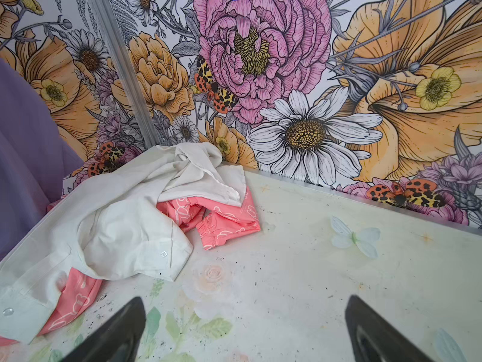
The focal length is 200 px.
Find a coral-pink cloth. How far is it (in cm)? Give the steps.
Position in the image: (229, 221)
Edge pixels: (204, 198), (214, 246)
Apparent size = sqrt((214 - 204)^2 + (246 - 198)^2) = 49 px
Actual size: about 10.1 cm
Depth = focal length * actual size / apparent size = 200 * 10.1 / 49 = 41.2 cm
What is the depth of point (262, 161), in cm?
65.7
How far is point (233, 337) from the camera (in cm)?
32.7
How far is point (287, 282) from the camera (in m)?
0.38
